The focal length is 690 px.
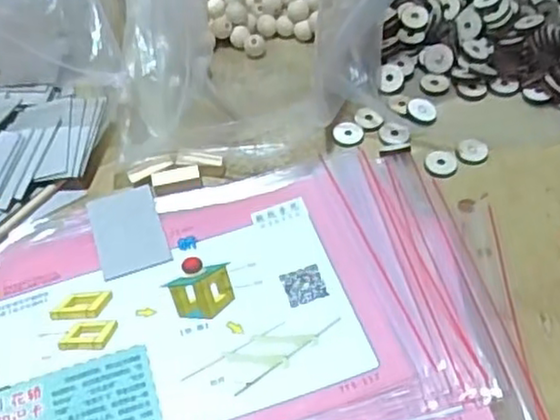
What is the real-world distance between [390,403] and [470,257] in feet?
0.323

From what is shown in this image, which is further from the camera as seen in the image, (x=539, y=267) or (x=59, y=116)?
(x=59, y=116)

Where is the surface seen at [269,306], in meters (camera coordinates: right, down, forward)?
(-0.006, 0.052, 0.369)

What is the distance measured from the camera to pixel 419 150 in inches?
17.22

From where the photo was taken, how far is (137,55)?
470 mm

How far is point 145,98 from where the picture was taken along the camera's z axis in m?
0.462

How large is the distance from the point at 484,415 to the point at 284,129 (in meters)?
0.217

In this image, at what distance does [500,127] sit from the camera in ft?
1.470

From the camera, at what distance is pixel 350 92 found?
453 millimetres

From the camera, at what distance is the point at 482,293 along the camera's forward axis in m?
0.365

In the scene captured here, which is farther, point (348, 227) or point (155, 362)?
point (348, 227)

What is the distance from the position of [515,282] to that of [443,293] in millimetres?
43

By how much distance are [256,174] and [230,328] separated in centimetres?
11.0

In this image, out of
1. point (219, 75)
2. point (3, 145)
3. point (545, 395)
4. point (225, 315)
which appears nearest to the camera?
point (545, 395)

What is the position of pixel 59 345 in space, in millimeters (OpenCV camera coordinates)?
(-117, 72, 362)

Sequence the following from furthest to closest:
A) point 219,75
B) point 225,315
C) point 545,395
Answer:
point 219,75, point 225,315, point 545,395

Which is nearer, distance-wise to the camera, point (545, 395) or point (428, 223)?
point (545, 395)

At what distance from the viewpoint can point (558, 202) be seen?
406mm

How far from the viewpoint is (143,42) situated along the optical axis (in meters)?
0.472

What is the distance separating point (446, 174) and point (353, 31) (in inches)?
4.38

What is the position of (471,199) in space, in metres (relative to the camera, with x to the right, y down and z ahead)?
(0.112, -0.006, 0.410)

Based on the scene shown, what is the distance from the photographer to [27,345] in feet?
1.191

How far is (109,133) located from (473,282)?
9.56 inches
